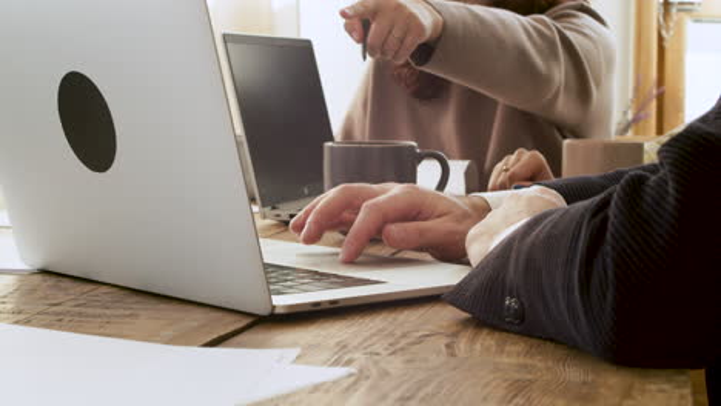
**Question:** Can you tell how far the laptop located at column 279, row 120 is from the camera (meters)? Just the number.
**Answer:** 1.5

